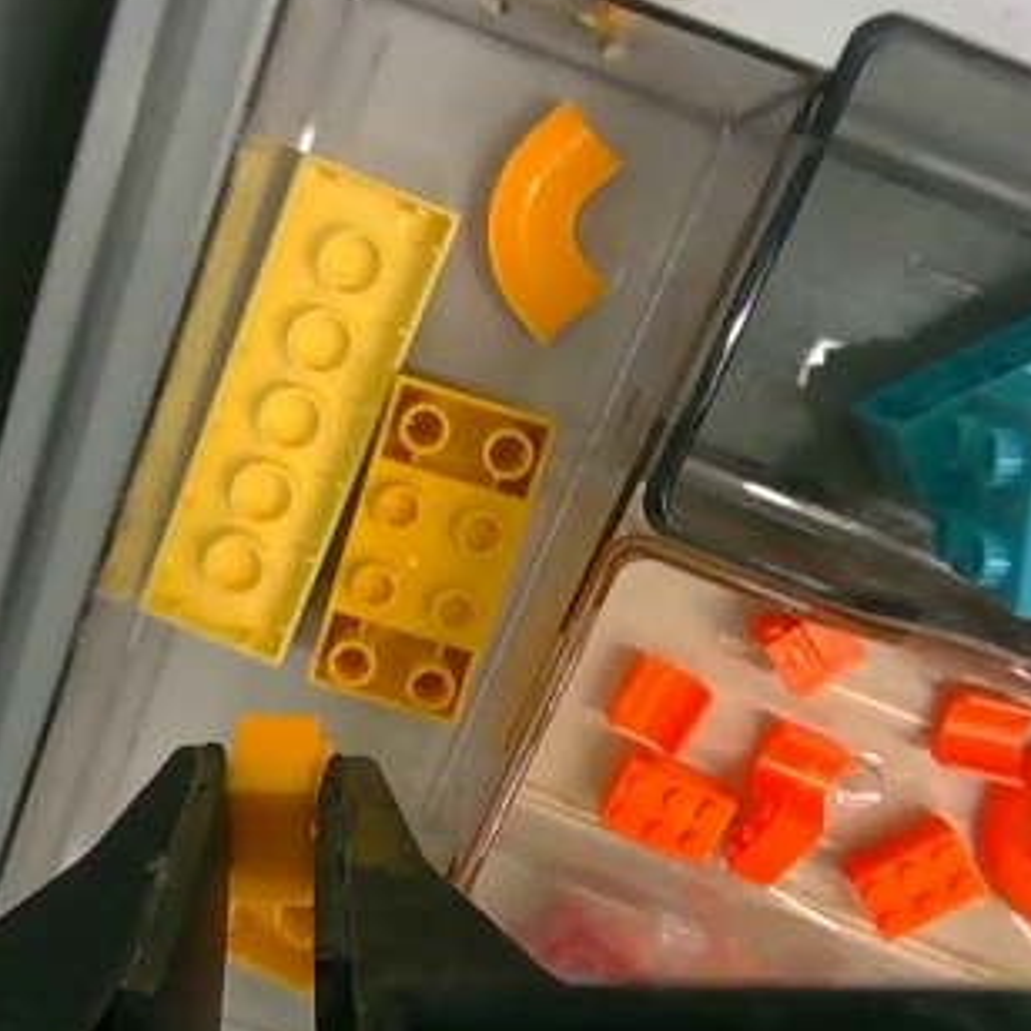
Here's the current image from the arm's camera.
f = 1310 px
- What's the end-to-end length of the yellow lego @ <460, 463>, in cm? No need to be exact. Reply in plain English.
- Physically, the yellow lego @ <460, 463> is about 6 cm in length.
- What is the Euclidean distance between the small orange plastic brick @ <912, 875> and the rectangular yellow plastic brick @ <356, 256>, in cm? No need to be exact. Reply in plain English.
- A straight line from the small orange plastic brick @ <912, 875> to the rectangular yellow plastic brick @ <356, 256> would be 17 cm long.
- Determine whether the small orange plastic brick @ <912, 875> is narrower than 0.95 cm. Reply YES or NO.
- NO
